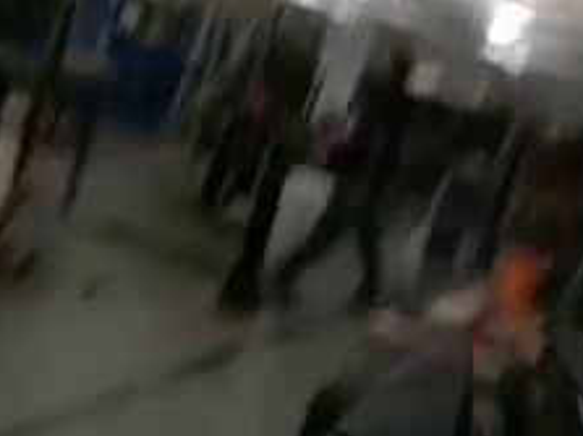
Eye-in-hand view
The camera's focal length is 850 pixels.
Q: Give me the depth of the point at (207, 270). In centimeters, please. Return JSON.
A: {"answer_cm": 524.3}
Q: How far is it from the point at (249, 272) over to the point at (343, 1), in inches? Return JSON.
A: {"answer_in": 65.3}
